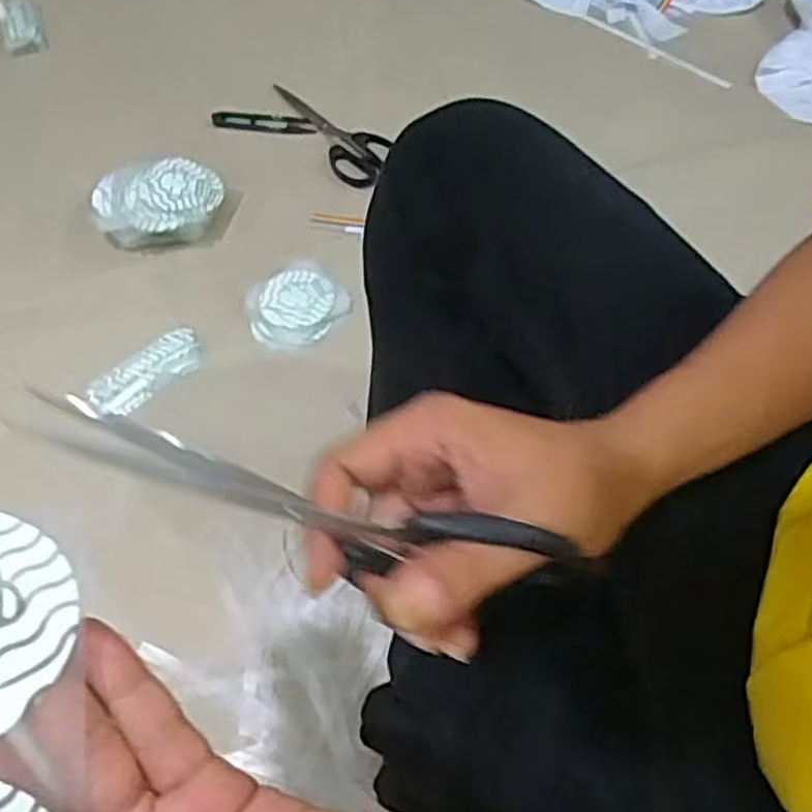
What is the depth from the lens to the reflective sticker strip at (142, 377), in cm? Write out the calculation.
Edge pixels: (93, 407), (199, 340)
Real span parallel to the image plane ≈ 11.4 cm
Span in pixels = √((199 - 93)² + (407 - 340)²) = 125 px
Focal length ≈ 790 px
Depth = focal length · real span / span in pixels = 790 · 11.4 / 125 = 72.0 cm
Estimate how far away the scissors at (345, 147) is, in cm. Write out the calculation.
Edge pixels: (273, 90), (391, 148)
Real span parallel to the image plane ≈ 14.9 cm
Span in pixels = √((391 - 273)² + (148 - 90)²) = 131 px
Depth = focal length · real span / span in pixels = 790 · 14.9 / 131 = 89.9 cm
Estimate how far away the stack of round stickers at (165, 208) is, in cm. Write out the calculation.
Edge pixels: (89, 210), (225, 192)
Real span parallel to the image plane ≈ 13.9 cm
Span in pixels = √((225 - 89)² + (210 - 192)²) = 137 px
Depth = focal length · real span / span in pixels = 790 · 13.9 / 137 = 80.2 cm
